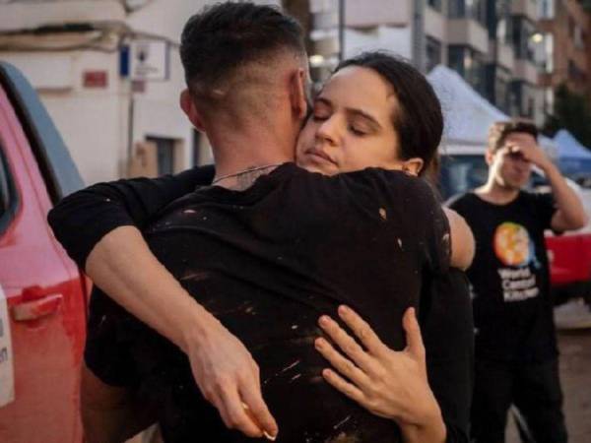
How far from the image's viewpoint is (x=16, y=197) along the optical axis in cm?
320

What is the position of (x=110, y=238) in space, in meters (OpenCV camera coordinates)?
(-0.28, 0.03, 1.80)

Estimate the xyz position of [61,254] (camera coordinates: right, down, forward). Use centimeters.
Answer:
(-62, 9, 314)

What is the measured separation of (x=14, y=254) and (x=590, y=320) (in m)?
9.42

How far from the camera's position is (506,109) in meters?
45.5

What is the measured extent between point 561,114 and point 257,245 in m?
49.6

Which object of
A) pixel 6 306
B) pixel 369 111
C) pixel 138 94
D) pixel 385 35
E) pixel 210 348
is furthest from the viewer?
pixel 385 35

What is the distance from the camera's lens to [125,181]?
6.61 feet

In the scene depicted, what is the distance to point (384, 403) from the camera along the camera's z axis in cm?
180

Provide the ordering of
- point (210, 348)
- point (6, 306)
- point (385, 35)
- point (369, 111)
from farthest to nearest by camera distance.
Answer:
point (385, 35) → point (6, 306) → point (369, 111) → point (210, 348)

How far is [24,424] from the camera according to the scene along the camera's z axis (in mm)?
2744

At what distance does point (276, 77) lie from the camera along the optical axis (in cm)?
188

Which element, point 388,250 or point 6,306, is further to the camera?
point 6,306

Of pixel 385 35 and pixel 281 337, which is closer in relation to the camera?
pixel 281 337

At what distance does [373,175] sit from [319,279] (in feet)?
0.65

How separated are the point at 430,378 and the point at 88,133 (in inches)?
658

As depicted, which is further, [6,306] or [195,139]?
[195,139]

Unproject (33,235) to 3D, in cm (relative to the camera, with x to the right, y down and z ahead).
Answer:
(-69, 4, 313)

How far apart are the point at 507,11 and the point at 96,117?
30216 millimetres

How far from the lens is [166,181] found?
6.86 feet

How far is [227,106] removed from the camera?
188 cm

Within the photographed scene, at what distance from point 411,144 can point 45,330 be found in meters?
1.28

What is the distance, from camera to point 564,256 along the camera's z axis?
1101cm
